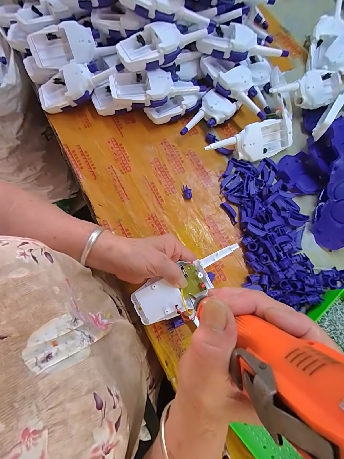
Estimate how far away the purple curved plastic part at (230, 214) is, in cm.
36.5
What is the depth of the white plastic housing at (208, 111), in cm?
39.6
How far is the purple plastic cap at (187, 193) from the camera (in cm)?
37.1
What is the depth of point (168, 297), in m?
0.282
